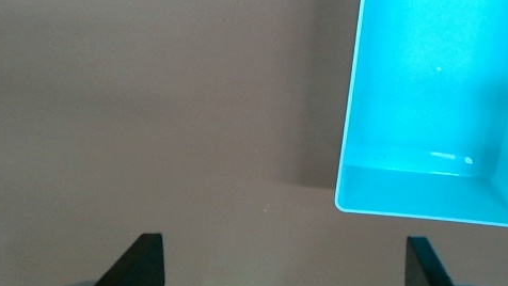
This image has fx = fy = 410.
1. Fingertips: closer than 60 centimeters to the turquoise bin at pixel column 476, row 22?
yes
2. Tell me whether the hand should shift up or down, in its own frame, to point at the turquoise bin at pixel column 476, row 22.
up
